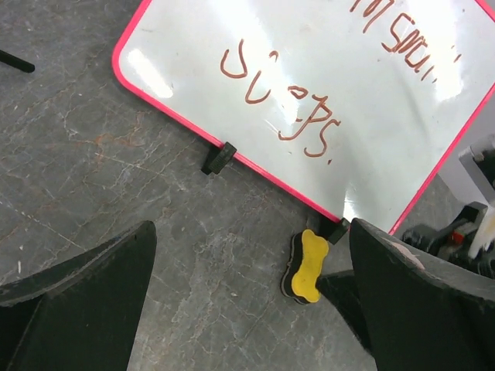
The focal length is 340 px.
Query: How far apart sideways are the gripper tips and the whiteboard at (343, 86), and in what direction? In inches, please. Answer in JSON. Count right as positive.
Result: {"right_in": 3.6}
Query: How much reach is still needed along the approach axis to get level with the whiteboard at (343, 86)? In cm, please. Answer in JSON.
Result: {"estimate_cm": 21.2}
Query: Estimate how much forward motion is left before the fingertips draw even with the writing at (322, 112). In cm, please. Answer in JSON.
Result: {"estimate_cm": 19.3}
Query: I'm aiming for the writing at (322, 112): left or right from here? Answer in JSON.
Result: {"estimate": "right"}
